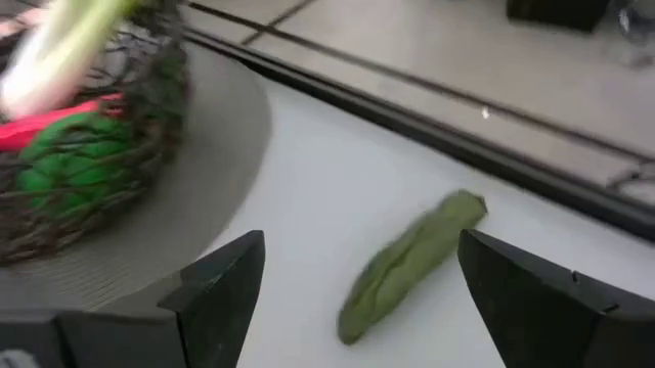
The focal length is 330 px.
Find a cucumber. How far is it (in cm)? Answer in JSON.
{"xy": [401, 265], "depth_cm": 20.4}
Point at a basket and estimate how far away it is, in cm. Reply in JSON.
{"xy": [80, 195], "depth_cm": 19.6}
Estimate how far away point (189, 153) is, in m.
0.302
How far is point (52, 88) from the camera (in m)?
0.293
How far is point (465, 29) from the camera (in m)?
1.854
